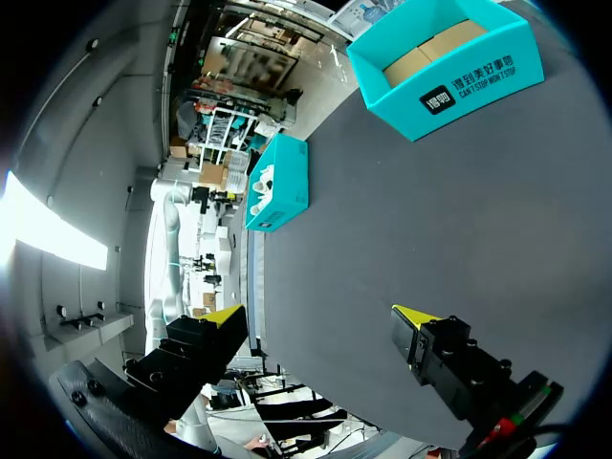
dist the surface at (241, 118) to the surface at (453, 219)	373.3 cm
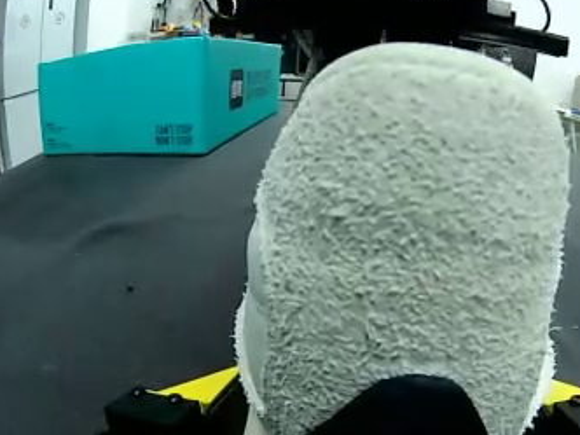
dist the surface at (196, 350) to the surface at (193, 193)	19.3 cm
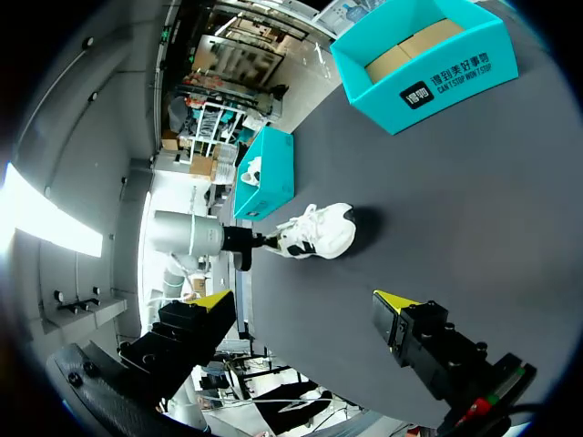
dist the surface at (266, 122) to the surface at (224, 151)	100.5 cm
